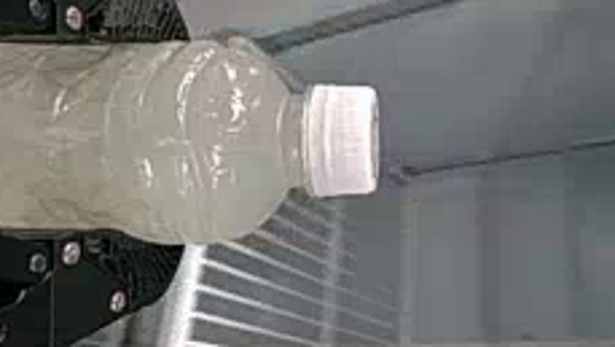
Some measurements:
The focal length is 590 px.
Report the depth value at the spot at pixel (28, 122). No need to be exact.
About 15 cm
camera-to-spot at pixel (468, 4) minus camera-to-white-capped bottle at (68, 141)? No need to be exact.
About 25 cm
I need to know if the spot at pixel (226, 68) is closer than 9 cm to the camera. Answer yes or no.
No
For my depth test, please say which of the spot at pixel (452, 224) and the spot at pixel (226, 200) is the farther object.
The spot at pixel (452, 224)
The spot at pixel (41, 178) — depth? No need to be exact.
About 15 cm
Please tell me the depth of the spot at pixel (65, 302) as seen from the camera. No need to be exact.
About 14 cm
